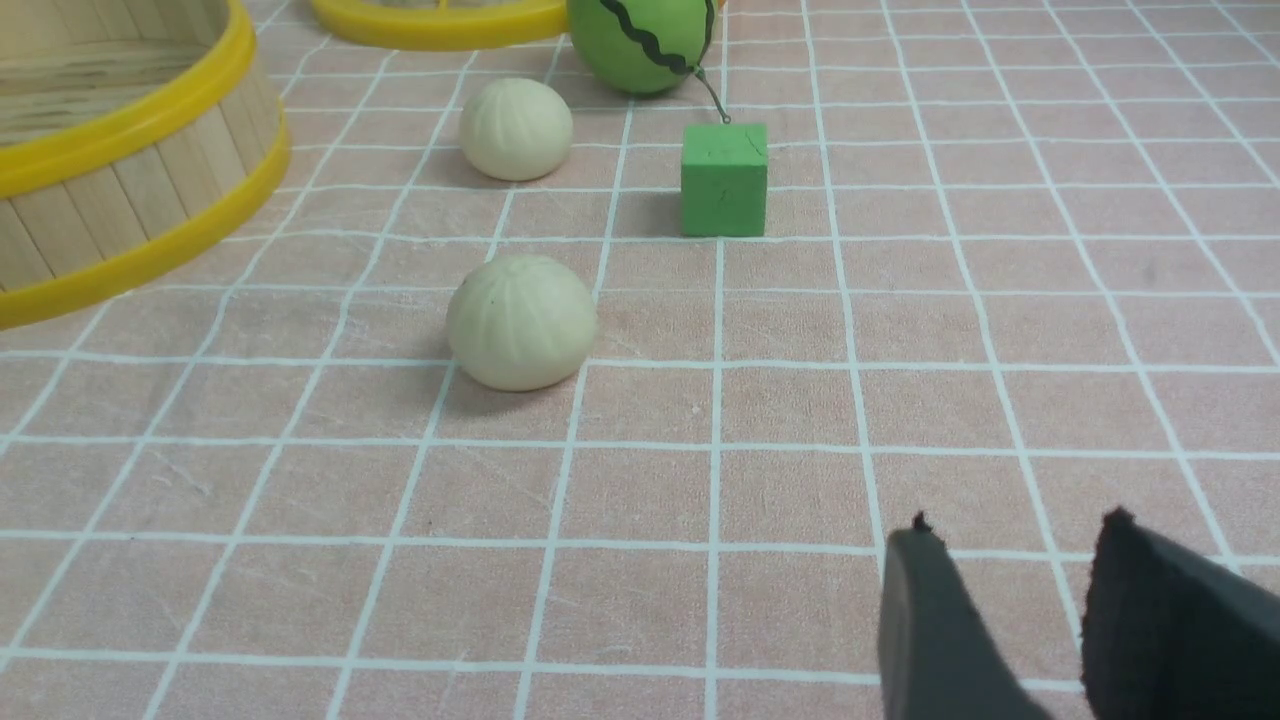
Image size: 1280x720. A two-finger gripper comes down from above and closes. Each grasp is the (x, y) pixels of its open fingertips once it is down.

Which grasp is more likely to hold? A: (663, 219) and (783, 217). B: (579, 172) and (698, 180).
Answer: A

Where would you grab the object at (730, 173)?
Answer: [[660, 198], [788, 197]]

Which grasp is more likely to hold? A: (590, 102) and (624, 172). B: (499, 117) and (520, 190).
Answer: B

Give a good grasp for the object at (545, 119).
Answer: [[435, 157], [600, 139]]

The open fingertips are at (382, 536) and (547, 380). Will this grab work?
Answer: No

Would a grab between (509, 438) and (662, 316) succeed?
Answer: No

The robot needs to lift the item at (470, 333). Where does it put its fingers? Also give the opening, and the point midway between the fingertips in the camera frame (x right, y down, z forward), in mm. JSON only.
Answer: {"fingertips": [[457, 410], [601, 290]], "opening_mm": 79, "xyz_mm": [-46, -11, 333]}

